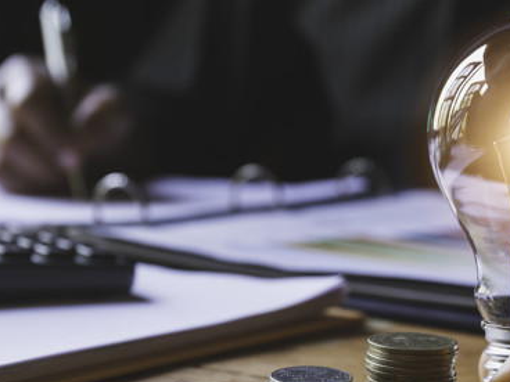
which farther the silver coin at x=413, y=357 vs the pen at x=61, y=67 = The pen
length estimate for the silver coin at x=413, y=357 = 0.9 inches
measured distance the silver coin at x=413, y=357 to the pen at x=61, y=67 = 23.1 inches
